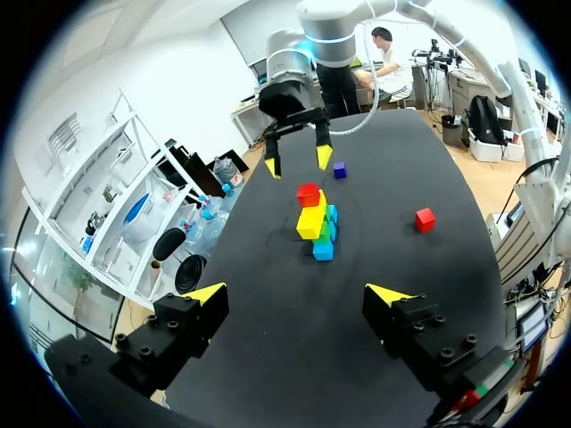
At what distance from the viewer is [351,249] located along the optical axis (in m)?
0.342

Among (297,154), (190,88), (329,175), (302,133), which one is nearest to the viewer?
(329,175)

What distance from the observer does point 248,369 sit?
250mm

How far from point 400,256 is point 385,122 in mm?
556

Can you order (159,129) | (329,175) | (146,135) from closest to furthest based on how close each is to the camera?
(329,175)
(146,135)
(159,129)

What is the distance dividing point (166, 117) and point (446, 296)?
265.3cm

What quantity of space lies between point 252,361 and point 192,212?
154.2 cm

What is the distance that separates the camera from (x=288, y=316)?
303mm

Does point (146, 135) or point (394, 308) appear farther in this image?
point (146, 135)

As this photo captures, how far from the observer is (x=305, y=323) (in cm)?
28.3

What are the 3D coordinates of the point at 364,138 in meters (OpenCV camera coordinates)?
(0.239, -0.271, 0.569)

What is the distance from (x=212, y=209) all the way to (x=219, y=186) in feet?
2.353

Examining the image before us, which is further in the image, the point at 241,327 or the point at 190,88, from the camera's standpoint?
the point at 190,88

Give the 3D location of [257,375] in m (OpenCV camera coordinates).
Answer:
(-0.065, 0.276, 0.238)

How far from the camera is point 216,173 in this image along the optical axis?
2048 mm

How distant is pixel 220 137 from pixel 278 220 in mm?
2522

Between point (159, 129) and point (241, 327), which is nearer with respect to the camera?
point (241, 327)

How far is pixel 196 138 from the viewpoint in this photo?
2085 millimetres

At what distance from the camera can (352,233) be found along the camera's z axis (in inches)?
14.33

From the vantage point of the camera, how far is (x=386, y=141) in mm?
516

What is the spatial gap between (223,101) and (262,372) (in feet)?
10.307

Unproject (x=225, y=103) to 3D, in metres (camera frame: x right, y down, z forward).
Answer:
(-1.075, -1.780, 2.393)

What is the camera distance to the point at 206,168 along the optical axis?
184.9 centimetres
